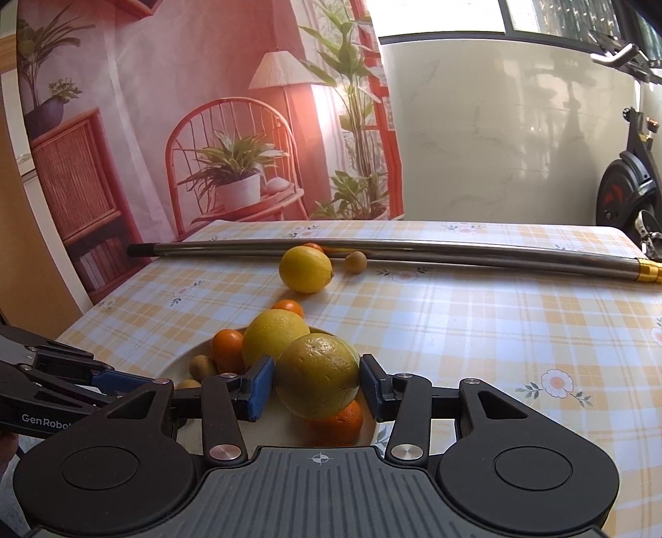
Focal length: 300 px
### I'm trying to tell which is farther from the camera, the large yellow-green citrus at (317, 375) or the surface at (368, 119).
surface at (368, 119)

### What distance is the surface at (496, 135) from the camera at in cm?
105.5

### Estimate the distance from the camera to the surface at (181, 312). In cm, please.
39.0

